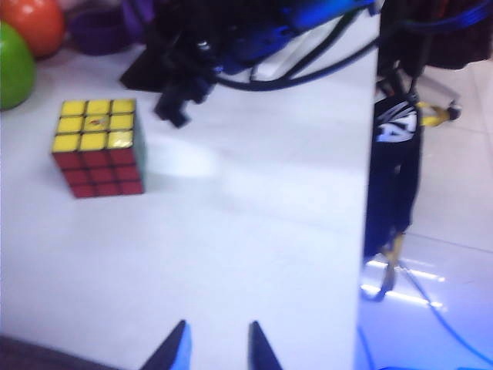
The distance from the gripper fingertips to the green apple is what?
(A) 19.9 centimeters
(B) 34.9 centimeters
B
